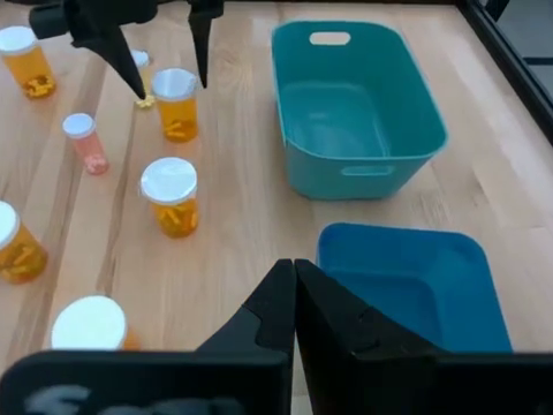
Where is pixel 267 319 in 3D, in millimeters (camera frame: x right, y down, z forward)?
(-2, 20, 68)

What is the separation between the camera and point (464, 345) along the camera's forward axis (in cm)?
28.6

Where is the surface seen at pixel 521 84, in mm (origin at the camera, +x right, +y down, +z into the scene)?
(321, -161, 505)

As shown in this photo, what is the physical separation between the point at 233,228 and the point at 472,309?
0.207 meters

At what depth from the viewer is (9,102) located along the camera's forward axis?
16.31 inches

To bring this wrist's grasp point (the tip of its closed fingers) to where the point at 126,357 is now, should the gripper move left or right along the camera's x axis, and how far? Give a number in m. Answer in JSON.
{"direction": "left", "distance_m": 0.018}

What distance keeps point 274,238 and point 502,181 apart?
0.264 metres

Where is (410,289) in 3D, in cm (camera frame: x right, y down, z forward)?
(11.7, 7.3, 33.4)

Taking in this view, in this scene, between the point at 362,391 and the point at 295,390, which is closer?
the point at 362,391

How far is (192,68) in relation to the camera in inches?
18.78

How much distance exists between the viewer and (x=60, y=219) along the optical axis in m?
0.338

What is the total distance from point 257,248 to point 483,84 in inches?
15.54

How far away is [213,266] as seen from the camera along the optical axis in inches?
12.91

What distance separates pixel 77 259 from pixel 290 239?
193 millimetres

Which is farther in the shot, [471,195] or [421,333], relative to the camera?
[471,195]

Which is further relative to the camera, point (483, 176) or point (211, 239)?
point (483, 176)

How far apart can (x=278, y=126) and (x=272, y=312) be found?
380mm

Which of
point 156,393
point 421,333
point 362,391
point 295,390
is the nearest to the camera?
point 156,393

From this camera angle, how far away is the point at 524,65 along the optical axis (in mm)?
509

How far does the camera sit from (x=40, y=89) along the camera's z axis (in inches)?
16.42

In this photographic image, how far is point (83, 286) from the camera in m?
0.305

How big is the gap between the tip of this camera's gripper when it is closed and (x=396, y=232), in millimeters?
203

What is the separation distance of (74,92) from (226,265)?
0.293 m

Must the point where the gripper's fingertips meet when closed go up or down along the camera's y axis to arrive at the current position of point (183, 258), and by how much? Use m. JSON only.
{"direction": "down", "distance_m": 0.027}

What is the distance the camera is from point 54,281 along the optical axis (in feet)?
0.999

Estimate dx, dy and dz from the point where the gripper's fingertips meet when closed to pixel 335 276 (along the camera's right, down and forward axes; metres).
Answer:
(0.048, 0.042, 0.223)

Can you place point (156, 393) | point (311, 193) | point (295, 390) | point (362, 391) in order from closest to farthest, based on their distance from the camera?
point (156, 393), point (362, 391), point (295, 390), point (311, 193)
